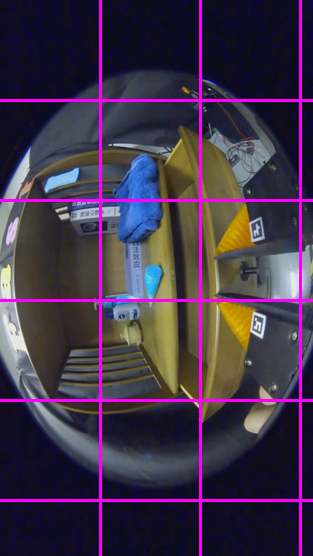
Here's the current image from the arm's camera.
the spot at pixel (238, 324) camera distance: 9.1 cm.
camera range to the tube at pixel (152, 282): 27.4 cm.
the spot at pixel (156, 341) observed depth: 35.5 cm.
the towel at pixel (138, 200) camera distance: 23.3 cm.
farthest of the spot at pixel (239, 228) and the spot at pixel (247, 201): The spot at pixel (239, 228).
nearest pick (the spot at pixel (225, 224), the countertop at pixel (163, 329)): The spot at pixel (225, 224).
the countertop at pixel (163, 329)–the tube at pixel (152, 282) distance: 11.5 cm.
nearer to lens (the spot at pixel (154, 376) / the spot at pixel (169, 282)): The spot at pixel (169, 282).
